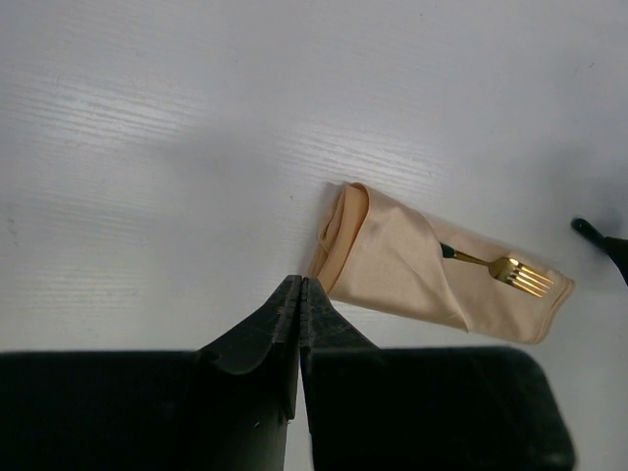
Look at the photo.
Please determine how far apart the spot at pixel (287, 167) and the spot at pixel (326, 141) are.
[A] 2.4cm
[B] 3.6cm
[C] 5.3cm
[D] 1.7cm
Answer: B
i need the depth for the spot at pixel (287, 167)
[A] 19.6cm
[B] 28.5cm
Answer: B
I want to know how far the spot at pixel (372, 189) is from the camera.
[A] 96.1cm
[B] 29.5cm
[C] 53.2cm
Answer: B
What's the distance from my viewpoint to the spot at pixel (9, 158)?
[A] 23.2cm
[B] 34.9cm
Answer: A
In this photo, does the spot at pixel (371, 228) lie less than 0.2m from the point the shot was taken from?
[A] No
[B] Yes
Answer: A
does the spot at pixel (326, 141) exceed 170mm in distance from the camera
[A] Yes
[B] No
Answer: A
